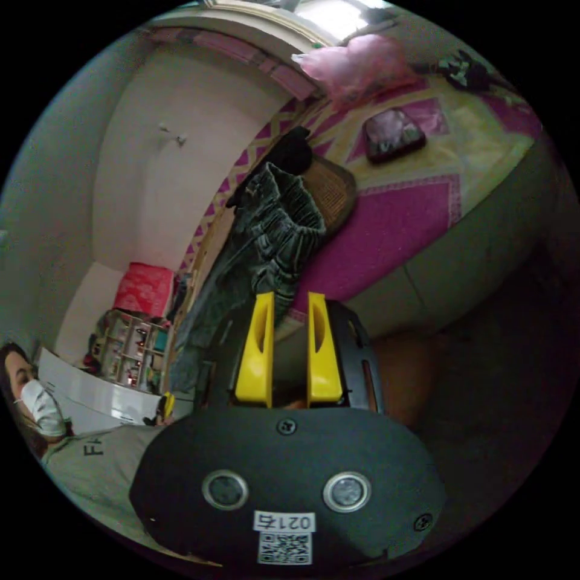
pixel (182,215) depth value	2.39 meters
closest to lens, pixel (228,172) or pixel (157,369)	Pixel (228,172)
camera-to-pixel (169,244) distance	2.80 meters
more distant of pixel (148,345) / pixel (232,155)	Pixel (148,345)
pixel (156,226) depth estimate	2.40 meters
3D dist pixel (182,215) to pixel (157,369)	3.04 meters
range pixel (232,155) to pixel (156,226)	1.90 meters
